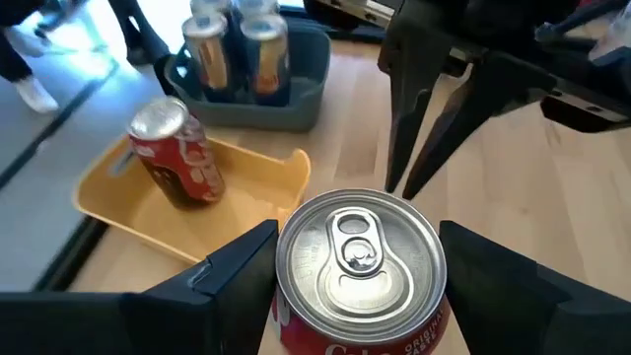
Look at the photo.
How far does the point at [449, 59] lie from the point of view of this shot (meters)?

Approximately 0.166 m

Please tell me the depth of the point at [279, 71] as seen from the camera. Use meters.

Approximately 0.398 m

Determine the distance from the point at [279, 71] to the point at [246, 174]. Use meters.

Approximately 0.134 m

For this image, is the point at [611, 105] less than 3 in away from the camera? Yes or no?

No

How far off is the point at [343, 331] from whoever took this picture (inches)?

Approximately 3.4 in

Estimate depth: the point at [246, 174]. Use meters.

Approximately 0.394 m

